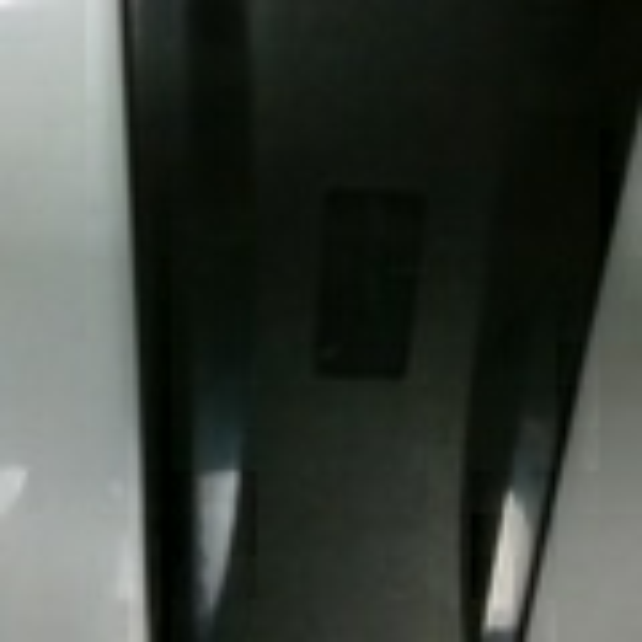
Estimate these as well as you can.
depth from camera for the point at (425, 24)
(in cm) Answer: 7 cm
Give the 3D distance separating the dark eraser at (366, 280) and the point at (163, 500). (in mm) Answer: 37 mm
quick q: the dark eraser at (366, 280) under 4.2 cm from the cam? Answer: no
